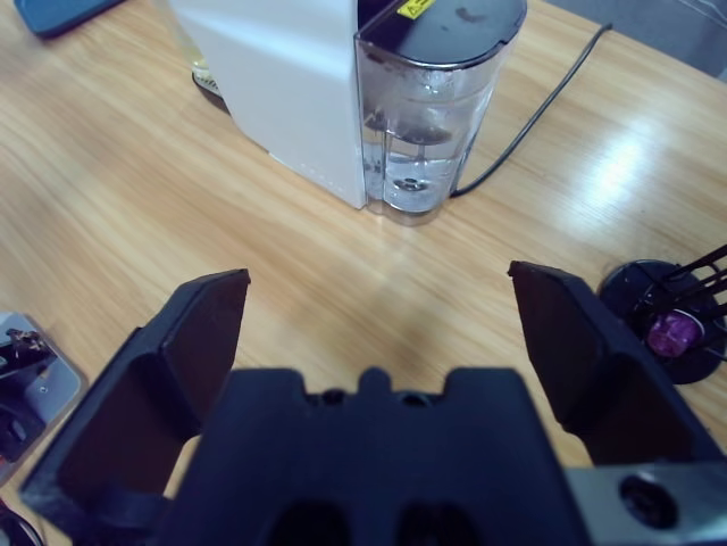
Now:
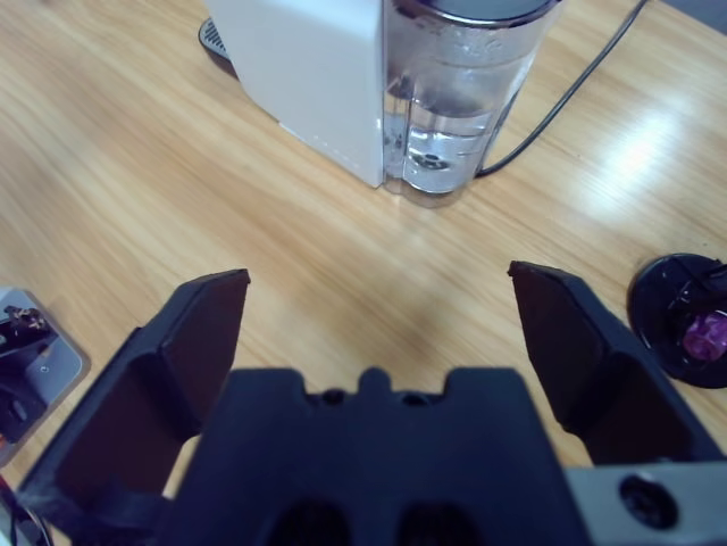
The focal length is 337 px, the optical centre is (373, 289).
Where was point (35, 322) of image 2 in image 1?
[35, 344]
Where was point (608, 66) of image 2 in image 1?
[569, 93]
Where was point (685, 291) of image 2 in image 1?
[648, 294]
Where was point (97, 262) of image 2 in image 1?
[95, 286]
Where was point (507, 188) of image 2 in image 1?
[480, 206]
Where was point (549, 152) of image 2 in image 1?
[517, 173]
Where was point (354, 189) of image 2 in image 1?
[340, 211]
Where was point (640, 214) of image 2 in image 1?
[603, 226]
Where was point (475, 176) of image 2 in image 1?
[450, 196]
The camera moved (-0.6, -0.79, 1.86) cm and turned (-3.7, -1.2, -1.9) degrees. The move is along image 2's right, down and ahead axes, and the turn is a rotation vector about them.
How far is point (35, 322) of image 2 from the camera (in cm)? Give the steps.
In image 1: (35, 344)
Lens distortion: too large to triangulate
Depth by eye ≈ 26.1 cm
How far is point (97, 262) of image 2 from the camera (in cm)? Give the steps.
In image 1: (95, 286)
Lens distortion: small
Corrected for the turn = (95, 286) rotated by (3.7, 1.2, 1.9) degrees = (106, 255)
Parallax in x = 106 - 97 = 9 px, too small to triangulate
Depth by eye ≈ 30.1 cm
